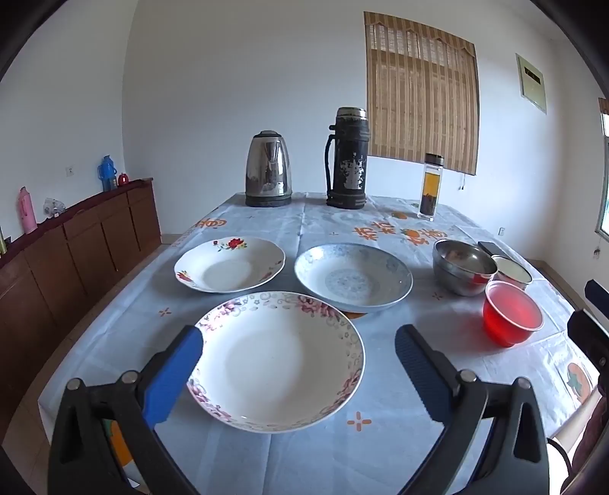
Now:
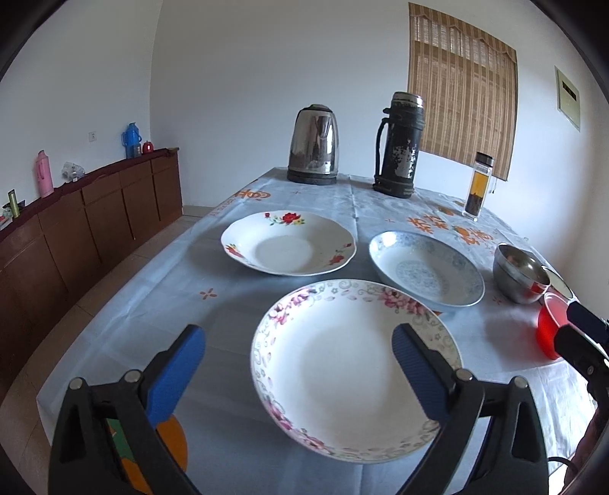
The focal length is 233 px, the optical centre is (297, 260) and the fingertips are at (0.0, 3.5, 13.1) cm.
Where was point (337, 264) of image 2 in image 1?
[264, 279]
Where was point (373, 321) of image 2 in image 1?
[291, 324]
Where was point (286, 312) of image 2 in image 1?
[215, 320]
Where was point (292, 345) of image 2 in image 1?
[219, 347]
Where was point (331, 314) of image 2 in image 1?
[254, 321]
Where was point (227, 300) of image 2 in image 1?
[178, 315]
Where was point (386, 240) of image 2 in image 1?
[314, 253]
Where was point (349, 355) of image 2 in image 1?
[267, 353]
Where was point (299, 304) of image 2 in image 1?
[227, 314]
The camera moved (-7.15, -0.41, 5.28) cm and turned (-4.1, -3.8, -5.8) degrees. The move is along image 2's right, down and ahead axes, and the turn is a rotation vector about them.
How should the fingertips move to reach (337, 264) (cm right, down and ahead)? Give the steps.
In image 1: (264, 279)
Lens distortion: small
With the camera's turn undone = (264, 279) rotated by (4.1, 3.8, 5.8) degrees = (279, 260)
Shift in x = 279 - 337 = -58 px
Pixels from centre = 279 - 297 = -18 px
Depth = (focal length × move right - pixels from centre × move ahead) / shift = (233 × (-7.15) - (-18) × 5.28) / (-58) = (-1665.95 - (-95.04)) / (-58) = -1570.91 / (-58) = 27.1 cm
Right of the camera = (x - centre x) × depth / focal length = (337 - 297) × 27.1 / 233 = 4.7 cm
Down from the camera = (y - centre y) × depth / focal length = (264 - 260) × 27.1 / 233 = 0.5 cm
From the fingertips = (right, down, depth) - fingertips = (4.7, 0.5, 27.1) - (0.0, 3.5, 13.1) = (4.7, -3.0, 14.0) cm
Between the fingers? no
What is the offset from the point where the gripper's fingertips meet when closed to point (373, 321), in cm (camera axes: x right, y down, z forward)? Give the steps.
In image 1: (291, 324)
Lens distortion: too large to triangulate
Estimated depth ≈ 21.9 cm
Right of the camera ≈ 7.7 cm
Down from the camera ≈ 6.1 cm
From the fingertips = (right, down, depth) - fingertips = (7.7, 6.1, 21.9) - (0.0, 3.5, 13.1) = (7.7, 2.6, 8.8) cm
Between the fingers? no
